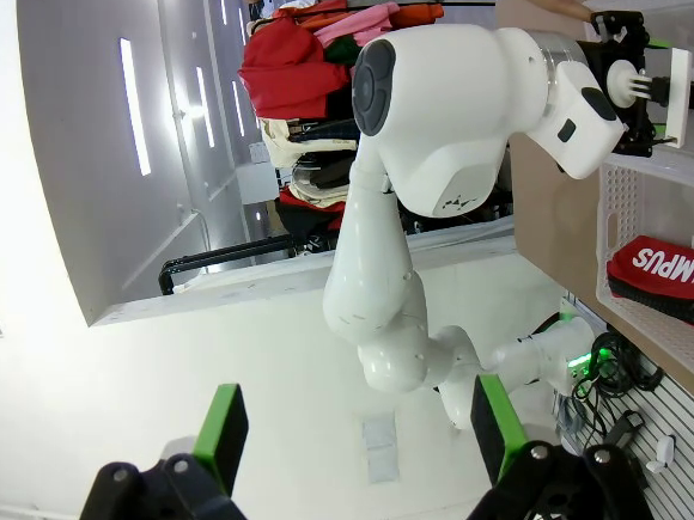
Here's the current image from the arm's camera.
Prompt: Is it more than 3 m from the camera to the spot at [238, 42]? (yes/no)
Response: Yes

Prompt: Does the spot at [494, 310] sit beyond the 1 m mark from the camera? (yes/no)
Response: Yes

Prompt: is the camera less than 2.5 m away from the spot at [119, 332]
(yes/no)
Response: Yes

Prompt: Is the spot at [207, 157] nearer to the point the photo was taken from than the spot at [38, 139]? (yes/no)
Response: No

Prompt: Can you tell me which is farther away, the spot at [540, 66] or the spot at [254, 199]? Answer in a sentence.
Response: The spot at [254, 199], it's more distant.

Prompt: What distance is there between the spot at [494, 310] and the spot at [38, 139]? Answer in a sentence.
Response: I get 2.41 m.

